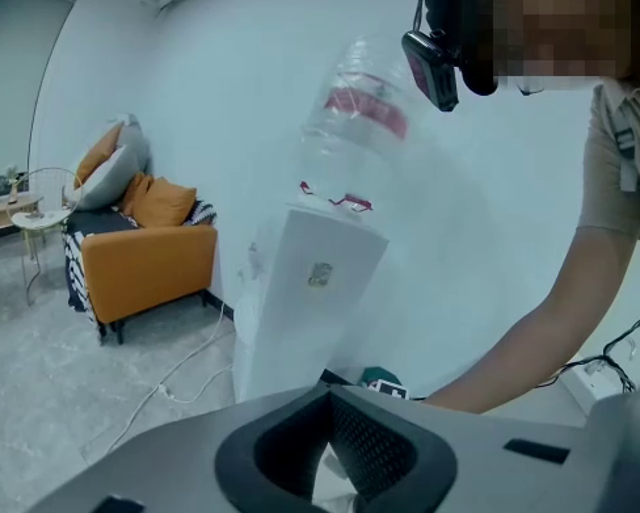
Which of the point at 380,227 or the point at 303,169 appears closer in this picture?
the point at 303,169

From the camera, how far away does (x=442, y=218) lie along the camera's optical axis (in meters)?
0.672

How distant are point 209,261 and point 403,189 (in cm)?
116.6

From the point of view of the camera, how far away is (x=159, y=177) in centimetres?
134.9

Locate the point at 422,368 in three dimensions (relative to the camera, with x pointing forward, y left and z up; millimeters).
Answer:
(769, -486, -514)

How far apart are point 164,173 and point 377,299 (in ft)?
5.913

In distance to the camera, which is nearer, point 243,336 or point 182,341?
point 243,336

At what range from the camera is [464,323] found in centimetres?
67.6

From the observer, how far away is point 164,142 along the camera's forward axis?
1297 millimetres

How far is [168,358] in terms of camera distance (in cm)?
78.2

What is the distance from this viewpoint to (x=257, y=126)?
925 millimetres

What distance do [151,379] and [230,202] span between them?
0.992 m

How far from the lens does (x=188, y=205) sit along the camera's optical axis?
1.029 metres

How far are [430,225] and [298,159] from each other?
1.738ft

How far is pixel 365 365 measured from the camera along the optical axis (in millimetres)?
886

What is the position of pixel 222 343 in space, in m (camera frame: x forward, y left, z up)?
(1.040, 0.590, -0.503)

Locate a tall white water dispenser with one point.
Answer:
[312,295]

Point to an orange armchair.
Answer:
[148, 259]

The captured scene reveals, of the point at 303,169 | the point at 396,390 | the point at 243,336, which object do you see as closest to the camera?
the point at 396,390
